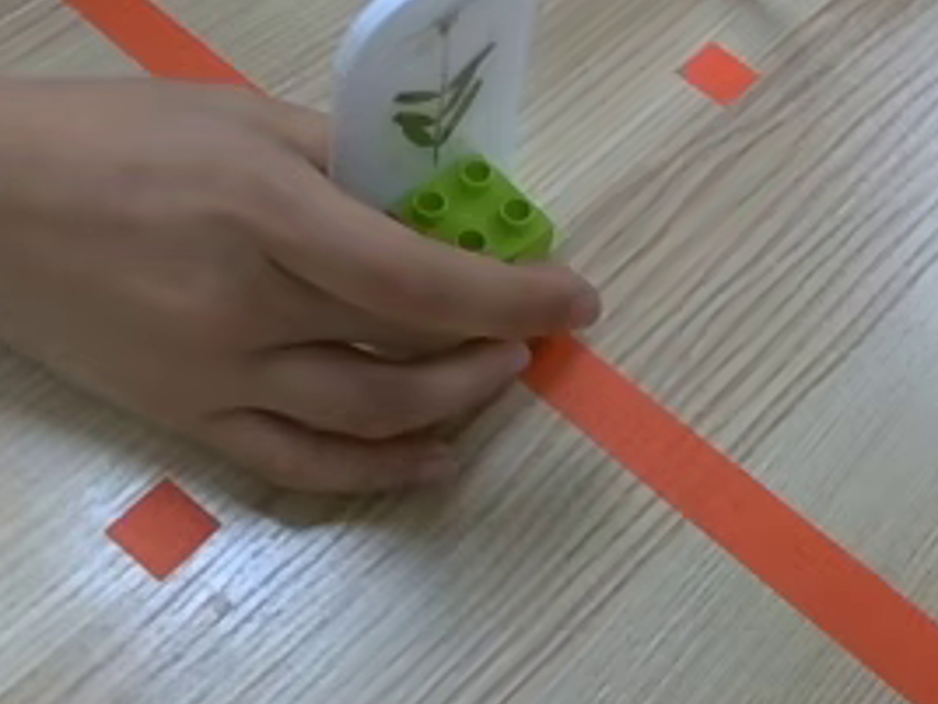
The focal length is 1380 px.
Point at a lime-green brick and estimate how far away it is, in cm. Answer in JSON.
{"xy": [474, 211], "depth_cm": 36.3}
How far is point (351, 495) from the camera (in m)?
0.332
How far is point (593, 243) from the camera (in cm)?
38.1
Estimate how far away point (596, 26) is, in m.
0.438
